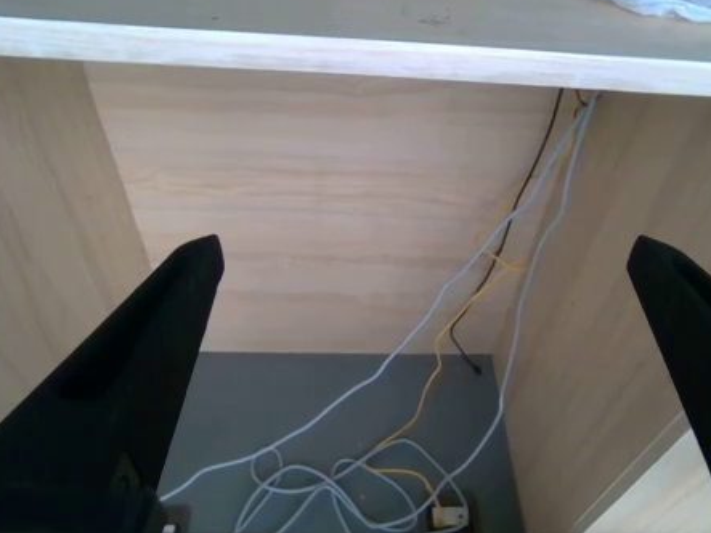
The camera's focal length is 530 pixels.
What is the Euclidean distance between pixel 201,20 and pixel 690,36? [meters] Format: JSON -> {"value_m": 0.235}
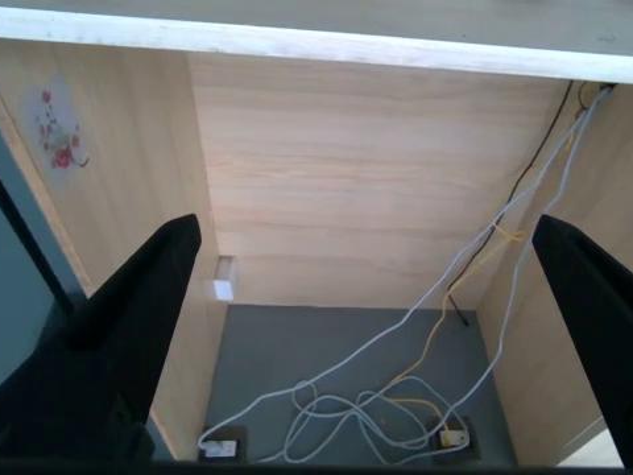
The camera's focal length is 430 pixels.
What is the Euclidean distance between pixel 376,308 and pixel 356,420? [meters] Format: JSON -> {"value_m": 0.327}
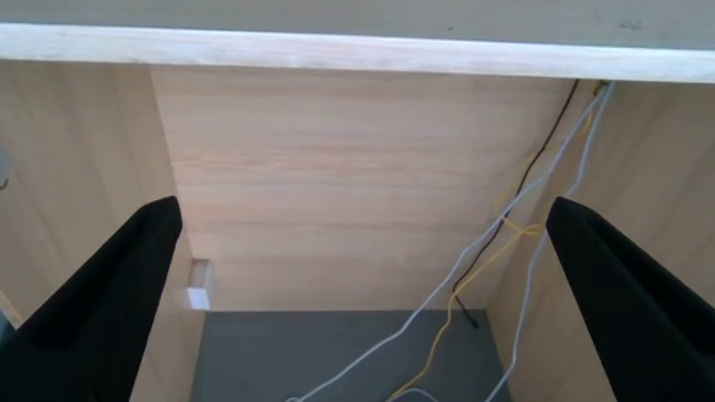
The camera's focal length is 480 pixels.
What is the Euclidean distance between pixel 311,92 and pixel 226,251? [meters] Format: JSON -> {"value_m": 0.426}
